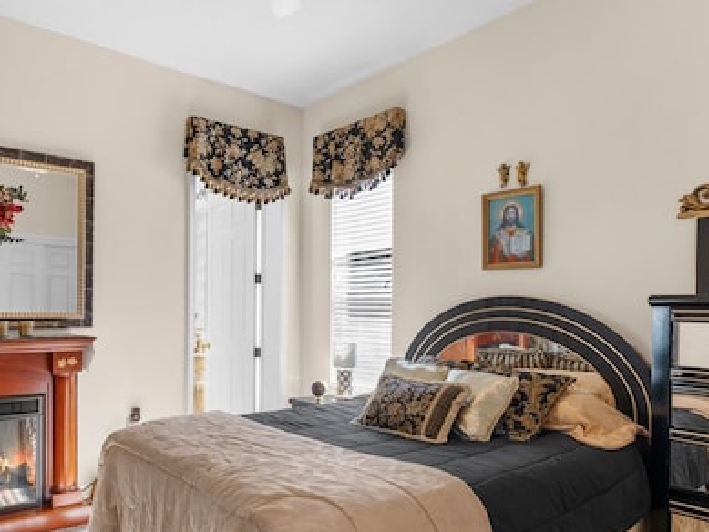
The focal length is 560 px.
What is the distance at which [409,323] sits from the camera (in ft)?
12.8

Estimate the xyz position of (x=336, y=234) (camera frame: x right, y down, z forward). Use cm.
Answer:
(-16, -25, 450)

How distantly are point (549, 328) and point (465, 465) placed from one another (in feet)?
4.45

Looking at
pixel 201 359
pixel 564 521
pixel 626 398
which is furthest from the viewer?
pixel 201 359

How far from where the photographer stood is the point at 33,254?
3.20m

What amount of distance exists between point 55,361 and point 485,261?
261cm

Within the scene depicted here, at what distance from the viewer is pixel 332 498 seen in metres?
1.60

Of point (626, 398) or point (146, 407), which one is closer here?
point (626, 398)

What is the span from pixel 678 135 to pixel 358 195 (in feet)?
6.82

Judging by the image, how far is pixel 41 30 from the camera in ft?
10.9

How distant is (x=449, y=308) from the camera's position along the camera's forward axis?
368 centimetres

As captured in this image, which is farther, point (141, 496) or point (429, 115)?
point (429, 115)

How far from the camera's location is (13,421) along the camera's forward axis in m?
2.93

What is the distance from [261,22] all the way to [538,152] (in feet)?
5.84

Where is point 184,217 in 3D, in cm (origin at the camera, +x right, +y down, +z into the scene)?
(-123, -35, 397)

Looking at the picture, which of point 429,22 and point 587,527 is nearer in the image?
point 587,527

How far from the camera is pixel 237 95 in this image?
14.3 feet

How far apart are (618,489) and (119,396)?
2873mm

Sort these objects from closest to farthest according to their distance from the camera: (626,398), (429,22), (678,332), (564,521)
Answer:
(564,521)
(678,332)
(626,398)
(429,22)

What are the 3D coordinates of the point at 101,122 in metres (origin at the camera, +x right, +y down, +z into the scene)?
(-1.68, -0.95, 3.60)

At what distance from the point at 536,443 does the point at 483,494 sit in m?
0.70

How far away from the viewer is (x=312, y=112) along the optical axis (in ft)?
15.5

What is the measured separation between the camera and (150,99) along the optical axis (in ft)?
12.6
